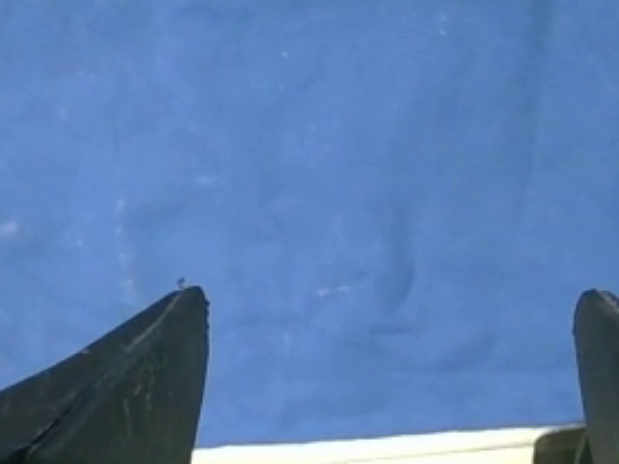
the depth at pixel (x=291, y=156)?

32.4 cm

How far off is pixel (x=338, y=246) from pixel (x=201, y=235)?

5.6 cm

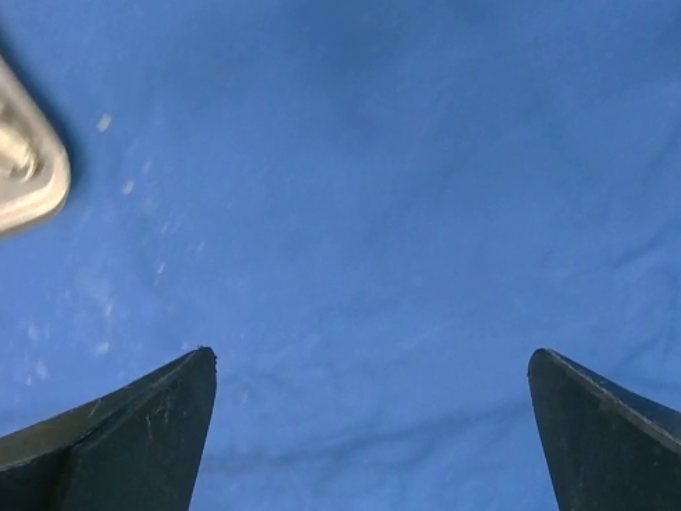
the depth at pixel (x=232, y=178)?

23.4 cm

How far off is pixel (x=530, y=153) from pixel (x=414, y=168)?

4.6 cm

